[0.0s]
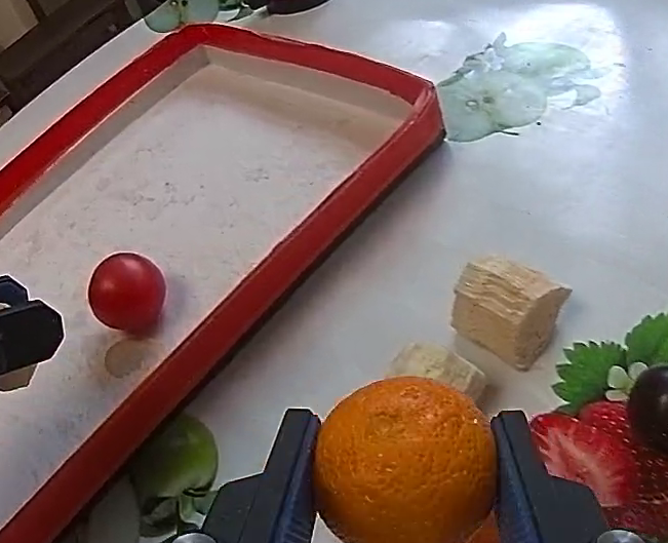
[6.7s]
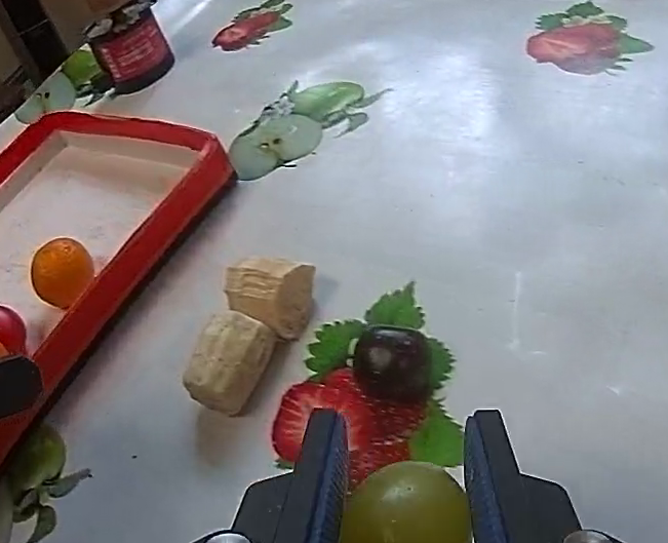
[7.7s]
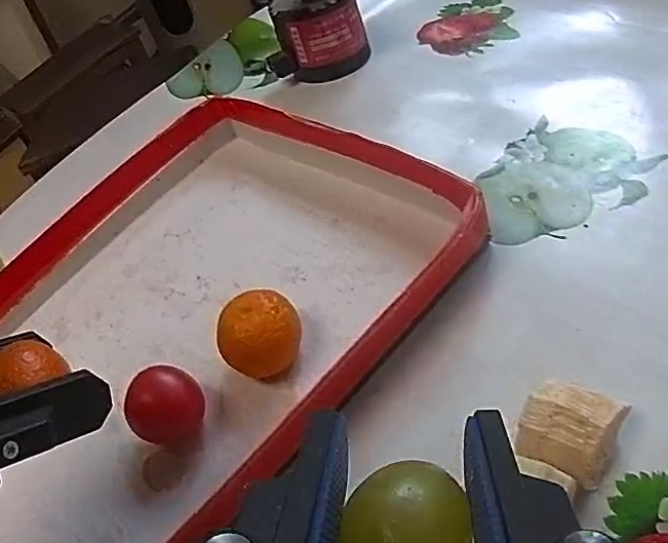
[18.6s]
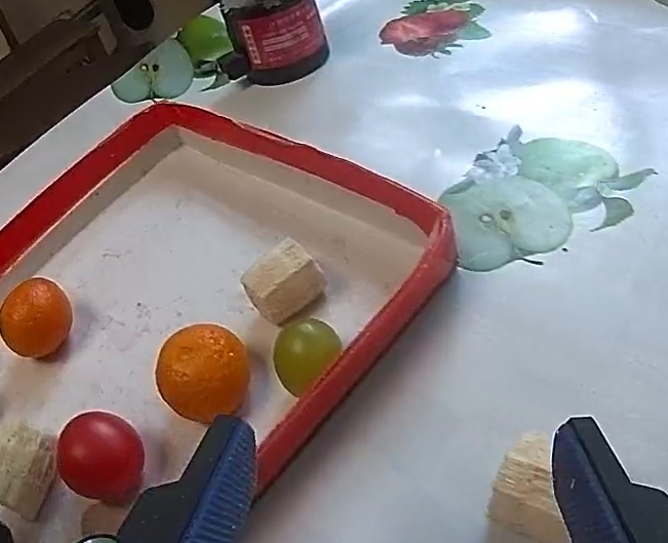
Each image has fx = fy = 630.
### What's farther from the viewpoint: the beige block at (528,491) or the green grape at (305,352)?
green grape

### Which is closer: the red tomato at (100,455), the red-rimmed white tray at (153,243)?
red tomato

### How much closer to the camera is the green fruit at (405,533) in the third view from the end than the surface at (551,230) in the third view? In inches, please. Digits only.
6.4

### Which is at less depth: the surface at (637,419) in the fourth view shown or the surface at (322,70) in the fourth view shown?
surface at (637,419) in the fourth view shown

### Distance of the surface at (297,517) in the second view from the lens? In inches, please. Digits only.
3.3

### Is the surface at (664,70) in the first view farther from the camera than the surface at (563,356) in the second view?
yes

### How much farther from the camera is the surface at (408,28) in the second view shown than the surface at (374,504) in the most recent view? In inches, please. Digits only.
8.1

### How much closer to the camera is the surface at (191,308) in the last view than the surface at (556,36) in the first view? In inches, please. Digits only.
1.7

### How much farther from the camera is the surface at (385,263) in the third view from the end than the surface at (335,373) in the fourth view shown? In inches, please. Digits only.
2.7

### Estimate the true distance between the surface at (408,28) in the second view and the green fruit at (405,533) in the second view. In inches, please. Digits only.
14.3

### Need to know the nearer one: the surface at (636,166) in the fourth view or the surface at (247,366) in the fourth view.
surface at (247,366) in the fourth view

